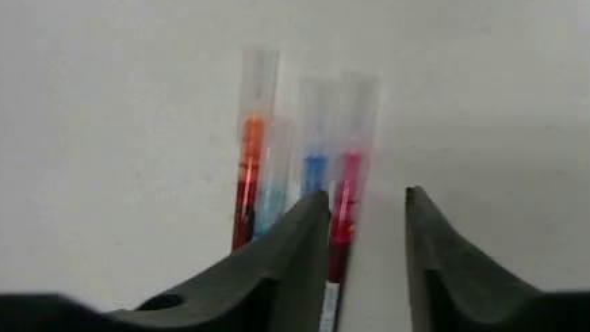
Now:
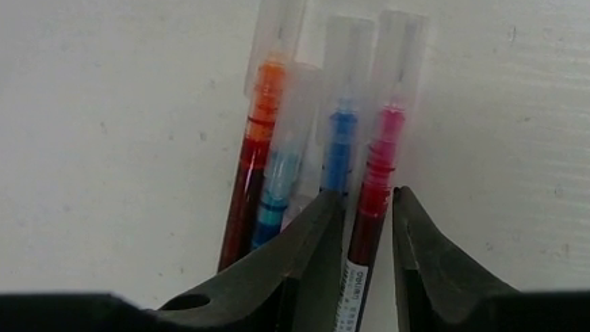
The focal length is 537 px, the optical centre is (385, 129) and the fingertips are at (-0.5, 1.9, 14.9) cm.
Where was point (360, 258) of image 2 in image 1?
[331, 275]
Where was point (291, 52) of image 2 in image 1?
[269, 108]
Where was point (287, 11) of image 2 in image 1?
[262, 77]
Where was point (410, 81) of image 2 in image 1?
[364, 128]
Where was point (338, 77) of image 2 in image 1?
[310, 127]
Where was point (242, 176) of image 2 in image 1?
[239, 211]
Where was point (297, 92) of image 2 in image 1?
[276, 140]
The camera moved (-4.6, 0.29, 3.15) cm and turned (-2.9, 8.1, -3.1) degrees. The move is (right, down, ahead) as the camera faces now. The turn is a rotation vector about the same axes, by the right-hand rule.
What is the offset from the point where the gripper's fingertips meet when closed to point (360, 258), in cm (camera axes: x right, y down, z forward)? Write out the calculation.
In image 1: (331, 275)
Lens distortion: small
Without the rotation = (331, 275) rotated by (2.9, -8.1, 3.1) degrees = (247, 244)
Disparity in x = 247 - 360 = -113 px
Pixels from centre = 247 - 385 = -138 px
Depth = (focal length × move right - pixels from centre × move ahead) / disparity = (537 × (-4.6) - (-138) × 3.15) / (-113) = (-2470.2 - (-434.7)) / (-113) = -2035.5 / (-113) = 18.0 cm
Right of the camera = (x - centre x) × depth / focal length = (360 - 385) × 18.0 / 537 = -0.8 cm
Down from the camera = (y - centre y) × depth / focal length = (258 - 129) × 18.0 / 537 = 4.3 cm
From the fingertips = (right, down, depth) - fingertips = (-0.8, 4.3, 18.0) - (-0.5, 1.9, 14.9) = (-0.3, 2.4, 3.1) cm
Between the fingers? no
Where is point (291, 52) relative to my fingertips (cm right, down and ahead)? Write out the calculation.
In image 1: (269, 108)
Lens distortion: small
Without the rotation = (269, 108) rotated by (2.9, -8.1, 3.1) degrees = (188, 71)
Disparity in x = 188 - 291 = -103 px
Pixels from centre = 188 - 385 = -197 px
Depth = (focal length × move right - pixels from centre × move ahead) / disparity = (537 × (-4.6) - (-197) × 3.15) / (-103) = (-2470.2 - (-620.55)) / (-103) = -1849.65 / (-103) = 18.0 cm
Right of the camera = (x - centre x) × depth / focal length = (291 - 385) × 18.0 / 537 = -3.2 cm
Down from the camera = (y - centre y) × depth / focal length = (52 - 129) × 18.0 / 537 = -2.6 cm
From the fingertips = (right, down, depth) - fingertips = (-3.2, -2.6, 18.0) - (-0.5, 1.9, 14.9) = (-2.7, -4.5, 3.1) cm
Between the fingers? no
